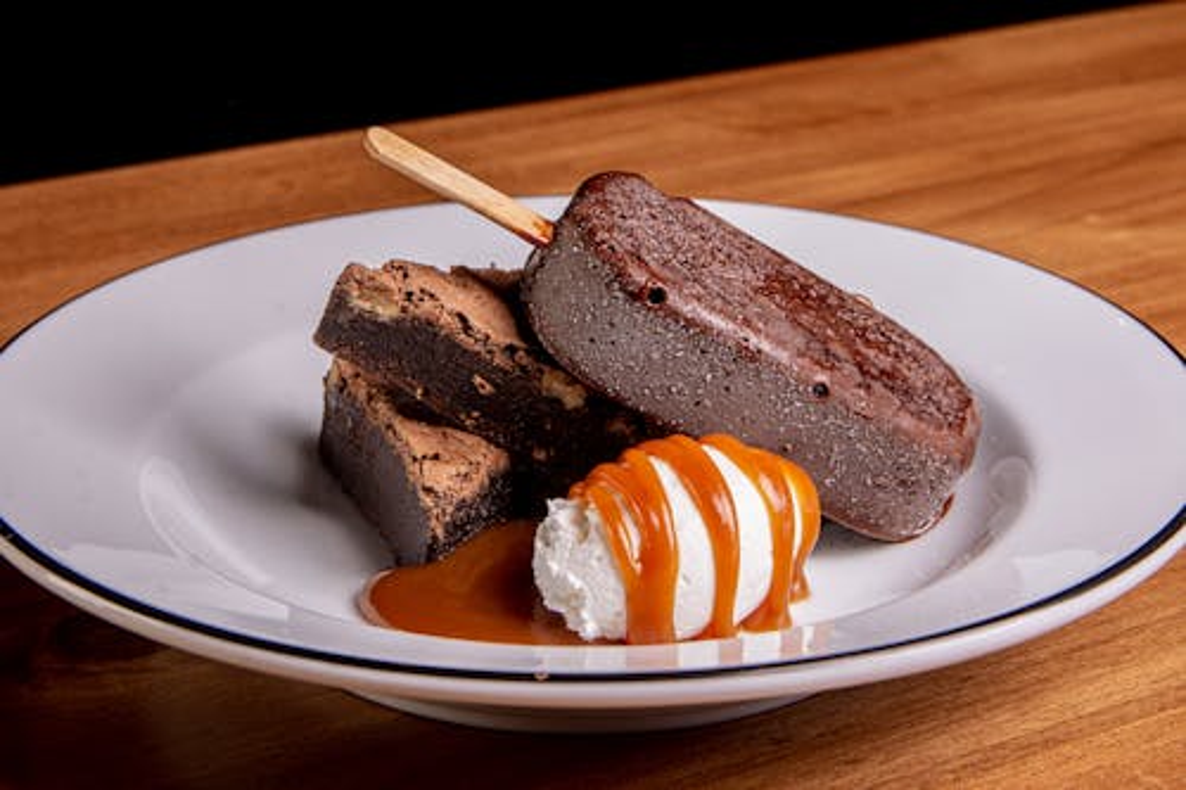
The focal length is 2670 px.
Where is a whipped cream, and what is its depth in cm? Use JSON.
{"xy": [598, 572], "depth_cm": 44.8}
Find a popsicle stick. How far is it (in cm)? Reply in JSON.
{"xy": [456, 186], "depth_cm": 50.9}
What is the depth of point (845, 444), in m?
0.486
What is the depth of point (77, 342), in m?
0.521
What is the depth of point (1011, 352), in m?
0.538
